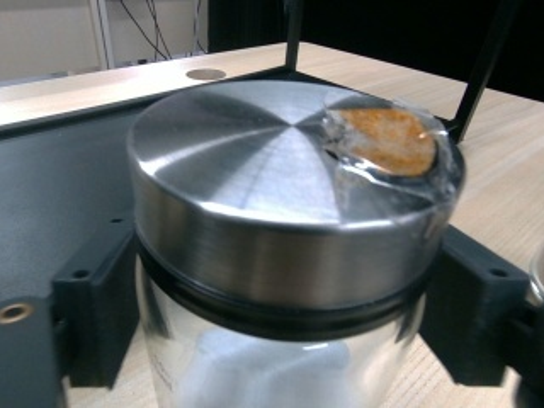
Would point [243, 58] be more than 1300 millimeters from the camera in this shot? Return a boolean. False
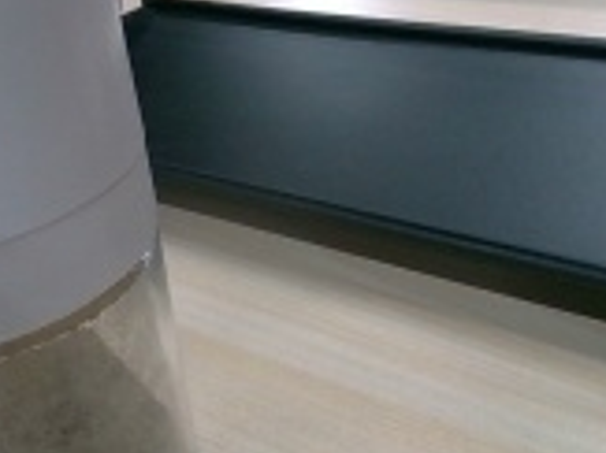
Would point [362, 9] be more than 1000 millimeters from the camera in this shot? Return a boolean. False
